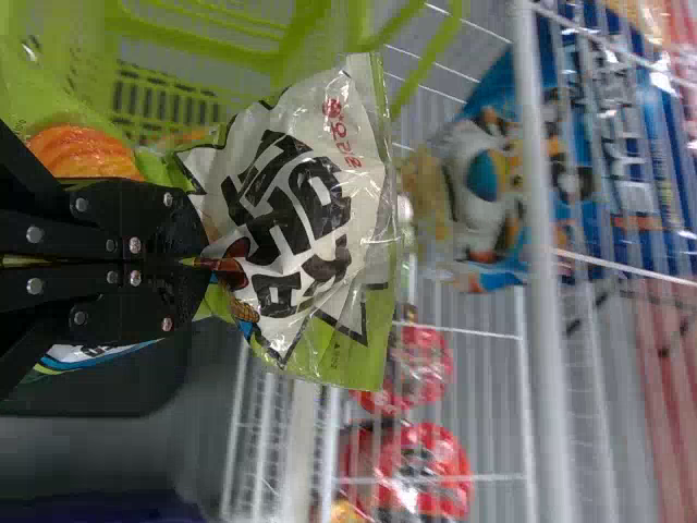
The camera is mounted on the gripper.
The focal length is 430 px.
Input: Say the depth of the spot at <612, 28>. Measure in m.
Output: 0.365 meters
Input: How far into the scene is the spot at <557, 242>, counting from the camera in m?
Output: 0.371 meters
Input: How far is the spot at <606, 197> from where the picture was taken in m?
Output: 0.350 meters
